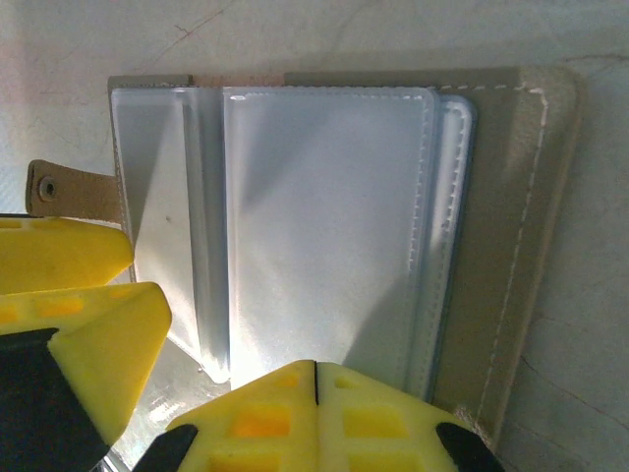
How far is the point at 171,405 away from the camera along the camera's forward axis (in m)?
0.192

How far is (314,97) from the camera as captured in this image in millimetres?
81

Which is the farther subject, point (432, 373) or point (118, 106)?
point (118, 106)

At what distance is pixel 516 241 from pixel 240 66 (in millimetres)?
82

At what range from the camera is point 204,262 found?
12.4 centimetres

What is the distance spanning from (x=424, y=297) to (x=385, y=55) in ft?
0.161

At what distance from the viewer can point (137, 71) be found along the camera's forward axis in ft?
0.467

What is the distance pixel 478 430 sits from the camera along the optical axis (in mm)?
82

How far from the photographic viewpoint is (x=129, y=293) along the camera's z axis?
10.6 cm

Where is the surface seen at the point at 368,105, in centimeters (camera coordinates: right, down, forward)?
(1.1, -2.5, 7.3)

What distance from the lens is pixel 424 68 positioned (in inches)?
2.88

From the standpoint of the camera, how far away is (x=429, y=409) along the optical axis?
68mm

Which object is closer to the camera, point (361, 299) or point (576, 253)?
point (576, 253)

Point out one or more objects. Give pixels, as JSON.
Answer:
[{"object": "clear sleeves", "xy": [324, 216]}]

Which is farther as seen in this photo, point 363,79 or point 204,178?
point 204,178

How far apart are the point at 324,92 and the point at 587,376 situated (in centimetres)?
7.1

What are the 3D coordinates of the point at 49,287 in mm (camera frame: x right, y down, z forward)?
(-99, 19, 145)
